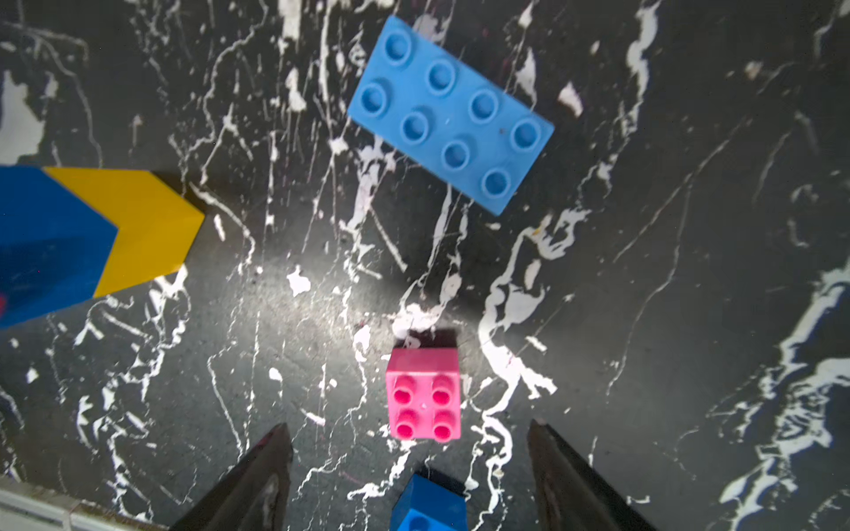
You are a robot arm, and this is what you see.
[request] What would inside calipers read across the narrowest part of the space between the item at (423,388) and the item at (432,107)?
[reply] about 6.0 cm
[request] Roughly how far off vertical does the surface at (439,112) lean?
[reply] about 89°
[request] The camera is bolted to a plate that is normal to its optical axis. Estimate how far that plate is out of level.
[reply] about 15°
